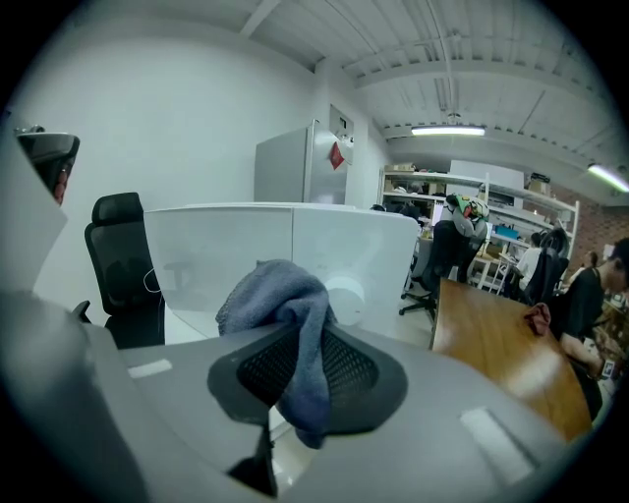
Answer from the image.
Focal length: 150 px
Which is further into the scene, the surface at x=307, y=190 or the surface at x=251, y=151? surface at x=251, y=151
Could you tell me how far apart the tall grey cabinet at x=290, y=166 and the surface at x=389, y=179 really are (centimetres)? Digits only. 272.0
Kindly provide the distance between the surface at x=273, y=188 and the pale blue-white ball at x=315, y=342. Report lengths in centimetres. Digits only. Not in the image.
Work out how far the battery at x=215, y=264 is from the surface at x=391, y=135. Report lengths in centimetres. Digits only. Not in frame.
